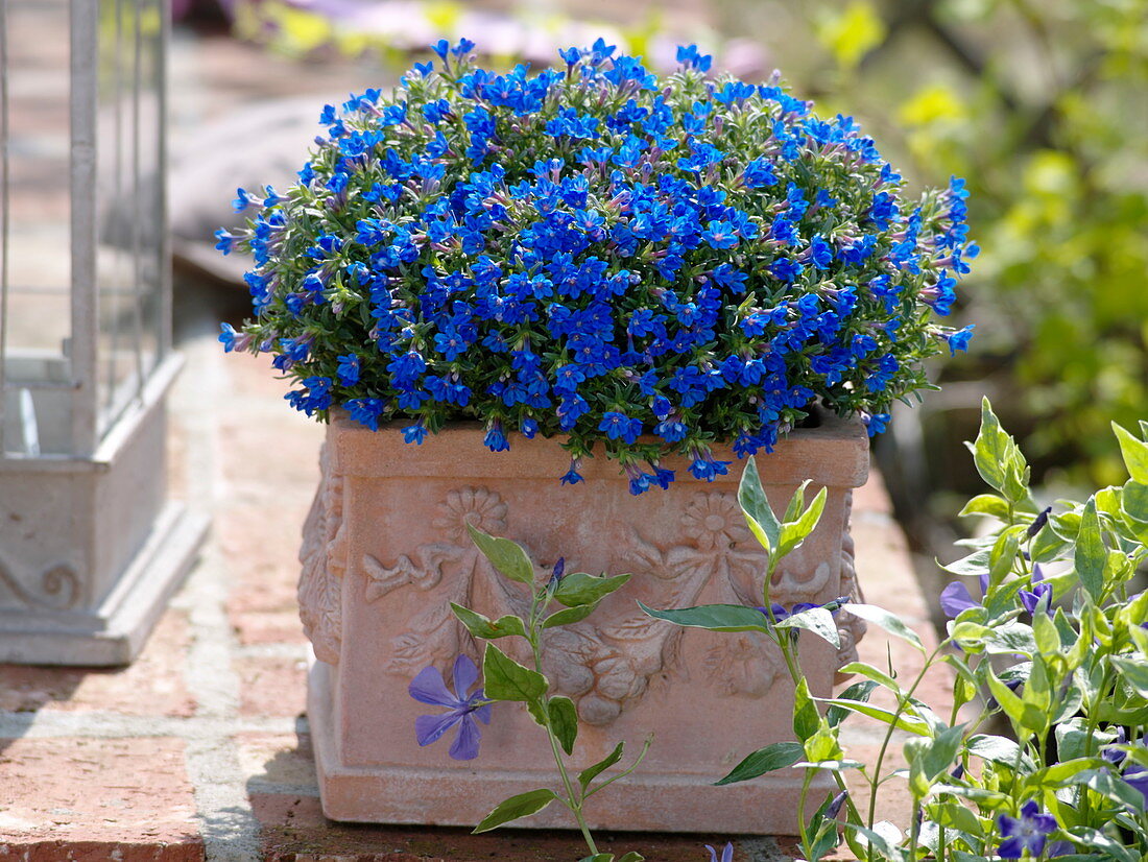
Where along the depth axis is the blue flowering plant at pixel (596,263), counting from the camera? It's roughly 84.3 centimeters from the lens.
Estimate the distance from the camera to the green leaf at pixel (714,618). That's 83.2 centimeters.
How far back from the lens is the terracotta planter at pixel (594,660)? 91.9 centimeters or so.
